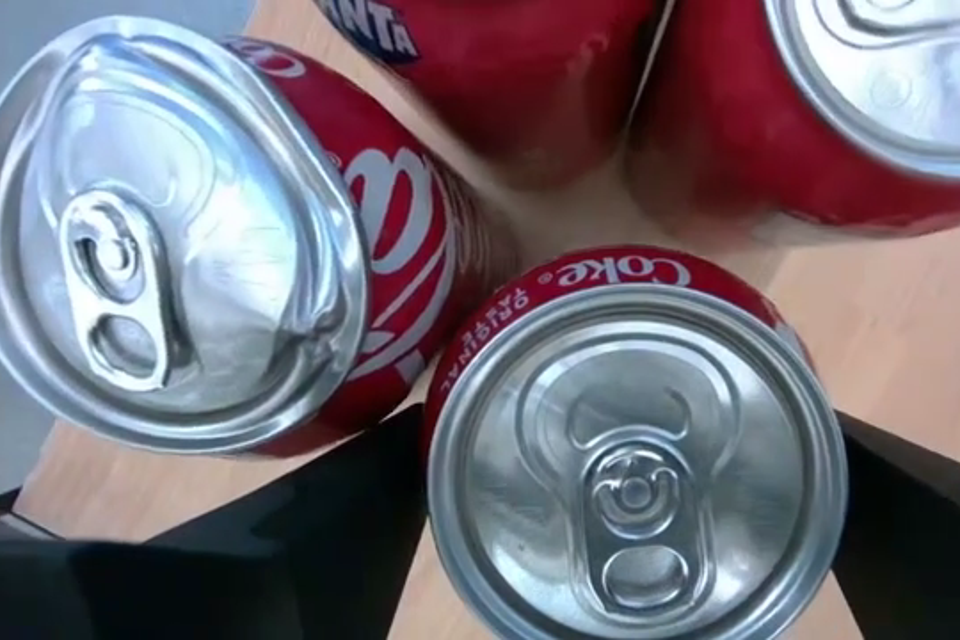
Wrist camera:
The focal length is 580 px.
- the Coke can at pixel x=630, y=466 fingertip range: 32 millimeters
